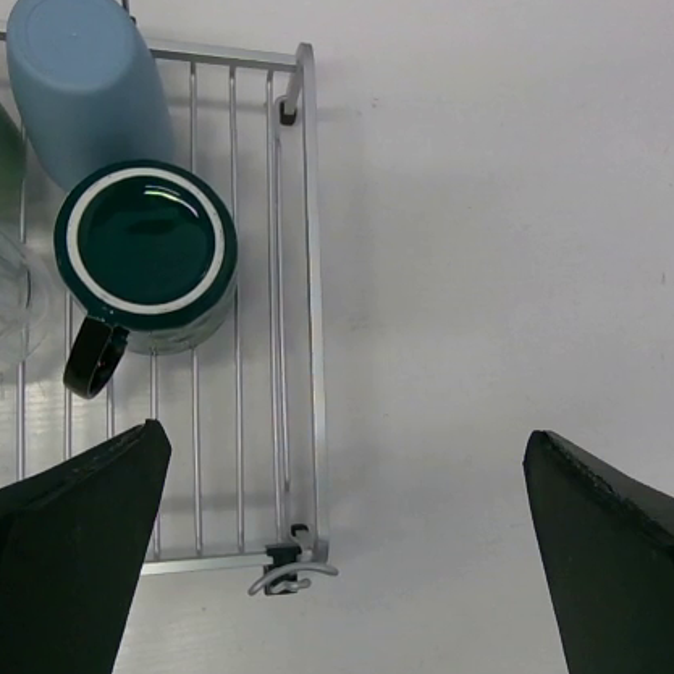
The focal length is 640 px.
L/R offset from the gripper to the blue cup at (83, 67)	Left by 120 mm
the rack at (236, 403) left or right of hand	Left
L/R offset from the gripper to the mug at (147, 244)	Left by 98 mm
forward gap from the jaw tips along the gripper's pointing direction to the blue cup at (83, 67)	187 mm
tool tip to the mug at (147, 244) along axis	146 mm
